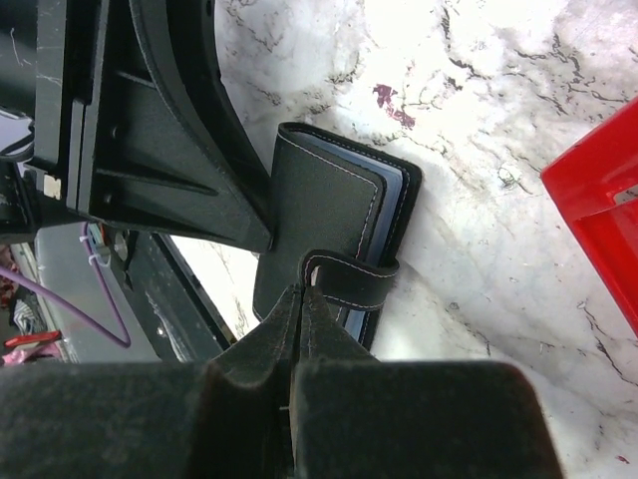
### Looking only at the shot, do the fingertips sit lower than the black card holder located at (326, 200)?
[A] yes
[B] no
A

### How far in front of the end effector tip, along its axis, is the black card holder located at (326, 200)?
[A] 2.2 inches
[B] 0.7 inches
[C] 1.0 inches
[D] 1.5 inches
D

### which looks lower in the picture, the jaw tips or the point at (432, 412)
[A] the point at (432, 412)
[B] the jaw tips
A

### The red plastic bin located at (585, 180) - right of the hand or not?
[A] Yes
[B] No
A

